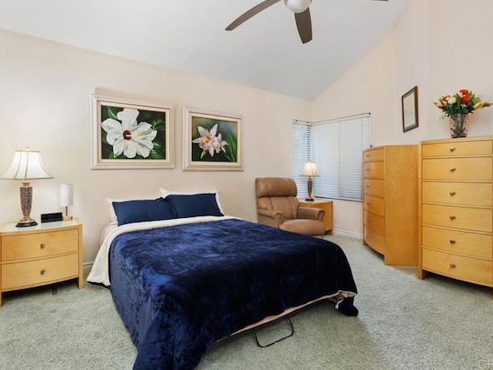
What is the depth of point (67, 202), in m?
2.893
